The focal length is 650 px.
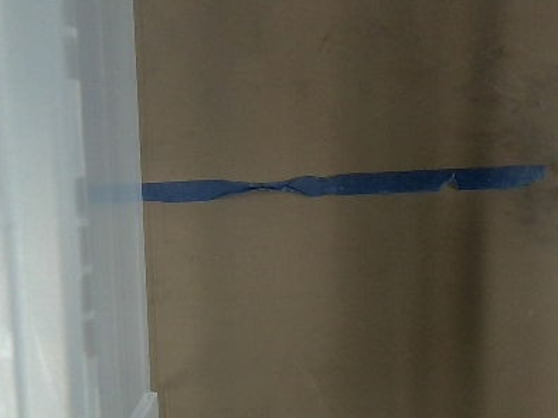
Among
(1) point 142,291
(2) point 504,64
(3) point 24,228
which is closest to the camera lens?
(3) point 24,228

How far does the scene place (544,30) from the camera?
29.2 cm

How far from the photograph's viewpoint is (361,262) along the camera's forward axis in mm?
312

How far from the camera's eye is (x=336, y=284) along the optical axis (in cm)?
31.4

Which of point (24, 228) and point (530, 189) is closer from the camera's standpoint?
point (24, 228)

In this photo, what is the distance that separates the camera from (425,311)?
0.311 meters

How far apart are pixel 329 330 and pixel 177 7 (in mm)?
168

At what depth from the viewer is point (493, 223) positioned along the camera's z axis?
11.95 inches

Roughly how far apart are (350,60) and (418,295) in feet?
0.376

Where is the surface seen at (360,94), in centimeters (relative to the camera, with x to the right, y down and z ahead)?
(3.7, -5.2, 30.3)

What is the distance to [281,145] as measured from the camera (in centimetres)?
30.9

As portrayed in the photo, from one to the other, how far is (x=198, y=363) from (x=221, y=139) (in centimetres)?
11.2

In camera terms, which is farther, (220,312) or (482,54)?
(220,312)

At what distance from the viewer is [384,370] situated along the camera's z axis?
0.317 m

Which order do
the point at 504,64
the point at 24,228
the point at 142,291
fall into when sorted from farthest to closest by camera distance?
the point at 142,291 → the point at 504,64 → the point at 24,228

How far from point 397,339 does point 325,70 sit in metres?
0.132

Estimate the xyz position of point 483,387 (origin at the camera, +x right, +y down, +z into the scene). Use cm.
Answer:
(10.0, 8.7, 31.3)

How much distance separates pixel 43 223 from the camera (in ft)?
0.745

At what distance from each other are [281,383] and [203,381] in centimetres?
3.9

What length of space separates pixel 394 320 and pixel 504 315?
0.052 metres

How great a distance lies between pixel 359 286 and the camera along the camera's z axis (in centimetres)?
31.3

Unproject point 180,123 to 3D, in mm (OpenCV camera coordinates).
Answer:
(-46, -40, 312)

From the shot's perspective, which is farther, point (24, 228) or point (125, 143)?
point (125, 143)
